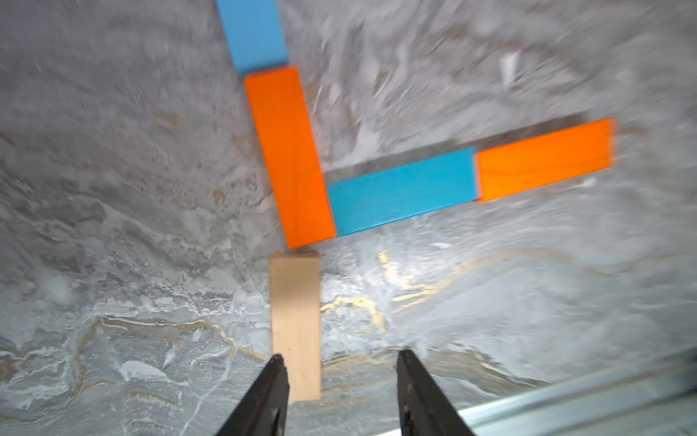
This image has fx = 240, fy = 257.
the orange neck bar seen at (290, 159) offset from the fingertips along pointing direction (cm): 6.8
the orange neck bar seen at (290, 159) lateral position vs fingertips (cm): left 2.7
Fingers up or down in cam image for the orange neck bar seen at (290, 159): up
